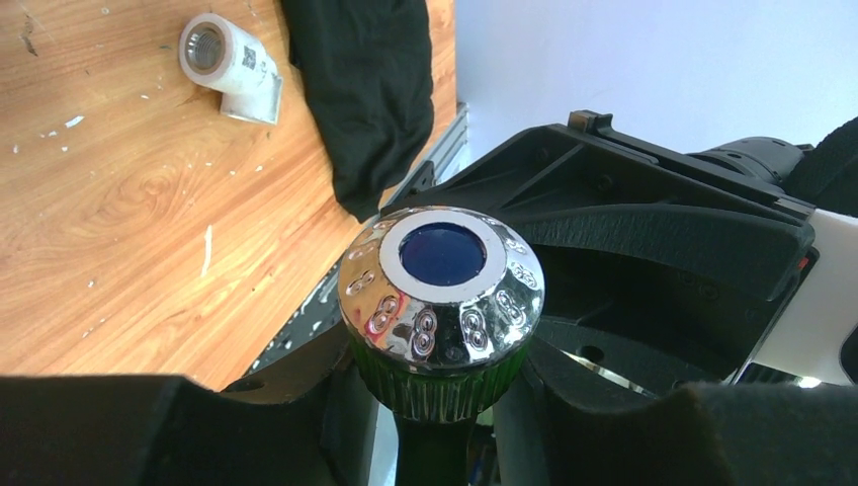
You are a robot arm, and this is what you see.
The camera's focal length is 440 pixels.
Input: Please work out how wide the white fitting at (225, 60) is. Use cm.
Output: 3.7 cm
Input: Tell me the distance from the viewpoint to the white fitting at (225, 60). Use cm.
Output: 23.0 cm
